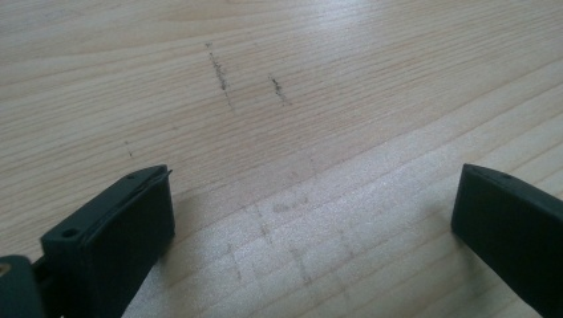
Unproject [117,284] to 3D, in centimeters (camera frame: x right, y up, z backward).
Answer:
(-3.5, -2.7, -6.1)

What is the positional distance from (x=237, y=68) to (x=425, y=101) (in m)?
0.082

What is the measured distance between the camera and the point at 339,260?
0.092m

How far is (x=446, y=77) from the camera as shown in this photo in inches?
4.90

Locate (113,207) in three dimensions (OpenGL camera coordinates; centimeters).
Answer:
(-3.6, -1.0, -6.2)

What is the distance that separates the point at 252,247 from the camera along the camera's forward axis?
94 millimetres

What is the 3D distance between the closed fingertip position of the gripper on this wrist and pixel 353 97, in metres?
0.040

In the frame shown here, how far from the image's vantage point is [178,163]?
107mm

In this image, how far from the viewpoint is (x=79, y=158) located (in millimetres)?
109

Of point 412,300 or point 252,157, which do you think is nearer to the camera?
point 412,300

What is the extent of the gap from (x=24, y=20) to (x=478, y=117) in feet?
0.708

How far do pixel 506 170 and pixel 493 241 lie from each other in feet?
0.155

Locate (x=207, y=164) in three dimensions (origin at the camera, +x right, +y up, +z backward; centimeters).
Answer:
(-2.8, -0.2, -10.7)

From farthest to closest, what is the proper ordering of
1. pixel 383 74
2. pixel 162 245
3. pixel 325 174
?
pixel 383 74
pixel 325 174
pixel 162 245

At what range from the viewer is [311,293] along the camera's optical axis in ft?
0.288

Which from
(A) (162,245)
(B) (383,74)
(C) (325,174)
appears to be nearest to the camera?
(A) (162,245)

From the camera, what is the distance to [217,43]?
0.442 ft

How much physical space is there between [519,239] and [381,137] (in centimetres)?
5.6

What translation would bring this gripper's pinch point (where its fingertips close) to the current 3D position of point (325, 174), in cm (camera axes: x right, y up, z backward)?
(0.6, 0.2, 0.8)

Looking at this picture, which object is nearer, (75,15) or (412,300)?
(412,300)

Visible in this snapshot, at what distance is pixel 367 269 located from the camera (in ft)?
0.297

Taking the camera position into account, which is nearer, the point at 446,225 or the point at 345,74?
the point at 446,225

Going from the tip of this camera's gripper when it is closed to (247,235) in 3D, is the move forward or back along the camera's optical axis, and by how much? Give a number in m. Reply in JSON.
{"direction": "back", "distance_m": 0.018}

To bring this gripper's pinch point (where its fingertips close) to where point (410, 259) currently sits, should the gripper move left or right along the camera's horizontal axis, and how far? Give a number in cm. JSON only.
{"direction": "right", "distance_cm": 3.2}

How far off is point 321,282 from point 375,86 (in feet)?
0.268

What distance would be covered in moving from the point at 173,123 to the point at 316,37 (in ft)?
0.252

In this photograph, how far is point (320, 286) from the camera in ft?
0.291
